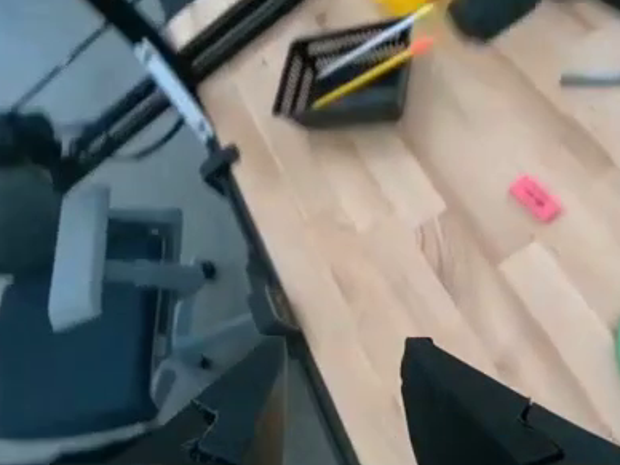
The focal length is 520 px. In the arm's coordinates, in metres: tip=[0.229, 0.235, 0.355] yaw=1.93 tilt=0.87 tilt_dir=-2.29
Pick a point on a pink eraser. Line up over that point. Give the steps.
Pink eraser: pixel (526, 190)
Going straight down, the gripper lands at: (540, 444)
Offset right in the picture ≈ 0.022 m, after correcting for the viewing angle (in raw pixels, the point is left of the landing spot)
Offset up in the picture ≈ 0.228 m
Picture right, in the arm's axes = (cos(yaw), sin(yaw)) = (cos(1.93), sin(1.93)) = (-0.352, 0.936)
Picture up, in the arm's axes = (-sin(yaw), cos(yaw)) = (-0.936, -0.352)
Move = offset right × picture right + offset up × picture up = 0.022 × (-0.352, 0.936) + 0.228 × (-0.936, -0.352) = (-0.221, -0.060) m
Target = tip + move = (0.229, 0.235) + (-0.221, -0.060) = (0.008, 0.175) m
Length of the move = √((-0.221)² + (-0.060)²) = 0.229 m
Already lined up (within 0.02 m)? 0.229 ≥ 0.02, so no
